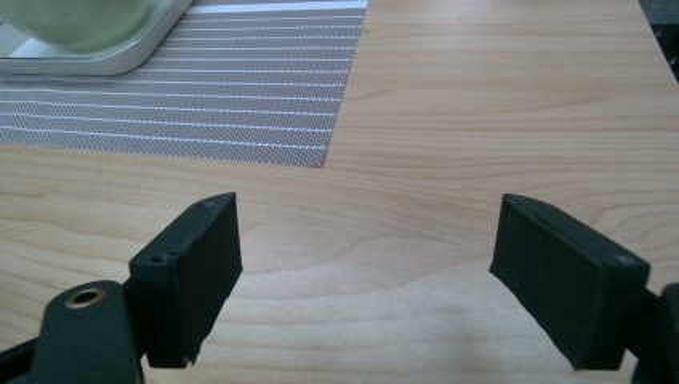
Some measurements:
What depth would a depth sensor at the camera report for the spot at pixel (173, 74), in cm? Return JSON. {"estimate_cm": 24.7}
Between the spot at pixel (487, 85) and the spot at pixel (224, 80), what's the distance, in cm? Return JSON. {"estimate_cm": 16.7}
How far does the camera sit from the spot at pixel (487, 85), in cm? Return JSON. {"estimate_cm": 19.9}
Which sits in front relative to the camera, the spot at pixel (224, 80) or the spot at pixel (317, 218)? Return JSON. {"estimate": "spot at pixel (317, 218)"}
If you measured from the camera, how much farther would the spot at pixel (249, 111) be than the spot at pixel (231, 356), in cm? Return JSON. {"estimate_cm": 7.8}
